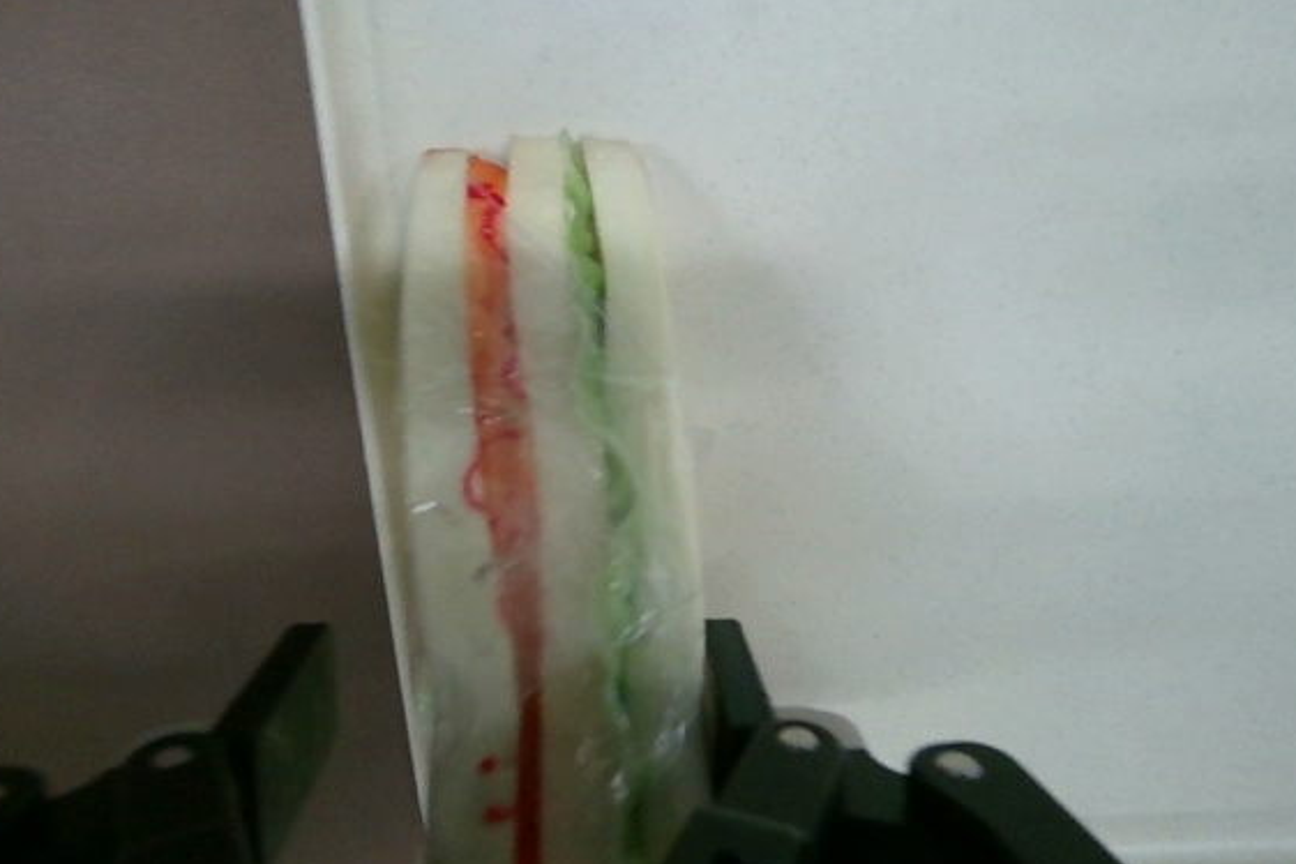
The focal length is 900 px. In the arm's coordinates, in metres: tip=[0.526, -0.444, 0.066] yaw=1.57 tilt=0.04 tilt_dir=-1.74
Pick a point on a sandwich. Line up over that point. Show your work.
Sandwich: pixel (549, 482)
Going straight down, the gripper lands at: (569, 641)
Offset right in the image ≈ -0.001 m
Offset up in the image ≈ 0.034 m
Image right, in the arm's axes = (cos(yaw), sin(yaw)) = (cos(1.57), sin(1.57)) = (0.001, 1.000)
Image up, in the arm's axes = (-sin(yaw), cos(yaw)) = (-1.000, 0.001)
Move = offset right × image right + offset up × image up = -0.001 × (0.001, 1.000) + 0.034 × (-1.000, 0.001) = (-0.034, -0.001) m
New position = tip + move = (0.526, -0.444) + (-0.034, -0.001) = (0.492, -0.445) m
Distance to move = √((-0.034)² + (-0.001)²) = 0.034 m
Lined up before the move (within 0.02 m)? 0.034 ≥ 0.02, so no
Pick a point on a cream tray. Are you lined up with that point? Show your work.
Cream tray: pixel (999, 252)
Going straight down, the gripper lands at: (569, 641)
Offset right in the image ≈ 0.093 m
Offset up in the image ≈ 0.067 m
Image right, in the arm's axes = (cos(yaw), sin(yaw)) = (cos(1.57), sin(1.57)) = (0.001, 1.000)
Image up, in the arm's axes = (-sin(yaw), cos(yaw)) = (-1.000, 0.001)
Move = offset right × image right + offset up × image up = 0.093 × (0.001, 1.000) + 0.067 × (-1.000, 0.001) = (-0.067, 0.093) m
New position = tip + move = (0.526, -0.444) + (-0.067, 0.093) = (0.459, -0.351) m
Distance to move = √((-0.067)² + 0.093²) = 0.115 m
Lined up (within 0.02 m)? 0.115 ≥ 0.02, so no
